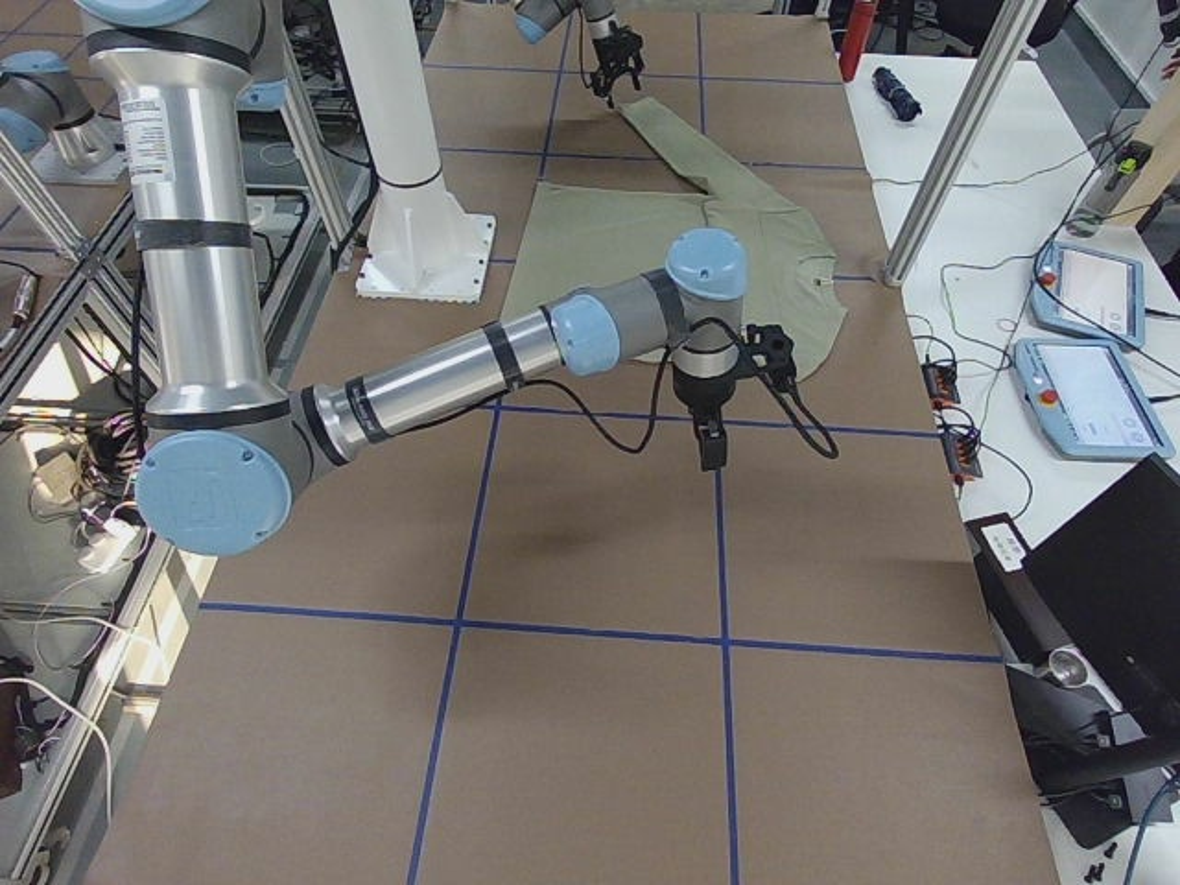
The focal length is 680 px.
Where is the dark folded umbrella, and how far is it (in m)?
(906, 107), 1.960 m
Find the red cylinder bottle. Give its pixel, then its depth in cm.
(858, 30), 199.0 cm
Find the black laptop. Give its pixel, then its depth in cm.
(1088, 620), 92.2 cm
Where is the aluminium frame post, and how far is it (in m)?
(972, 128), 1.134 m
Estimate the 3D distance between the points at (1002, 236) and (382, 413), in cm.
165.0
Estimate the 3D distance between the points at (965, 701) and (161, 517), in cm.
101.4
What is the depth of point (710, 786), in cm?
89.7
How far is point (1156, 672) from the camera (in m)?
0.844
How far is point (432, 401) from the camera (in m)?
0.749
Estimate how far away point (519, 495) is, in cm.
115.1
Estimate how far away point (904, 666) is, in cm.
98.6
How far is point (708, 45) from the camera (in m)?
2.059
